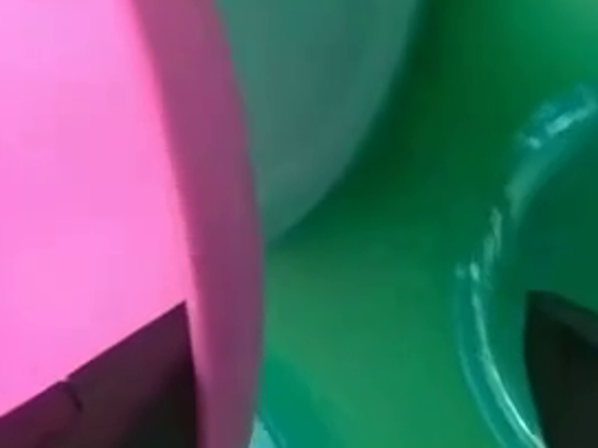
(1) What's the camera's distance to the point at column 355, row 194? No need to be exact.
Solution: 27cm.
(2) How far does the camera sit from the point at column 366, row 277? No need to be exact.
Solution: 27cm.
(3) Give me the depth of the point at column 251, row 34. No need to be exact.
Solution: 27cm.
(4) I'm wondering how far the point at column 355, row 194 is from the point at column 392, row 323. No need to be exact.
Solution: 5cm.
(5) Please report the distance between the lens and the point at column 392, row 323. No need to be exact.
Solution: 26cm.
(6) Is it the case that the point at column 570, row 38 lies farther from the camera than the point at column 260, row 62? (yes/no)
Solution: No.
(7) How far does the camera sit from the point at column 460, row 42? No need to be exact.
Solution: 25cm.
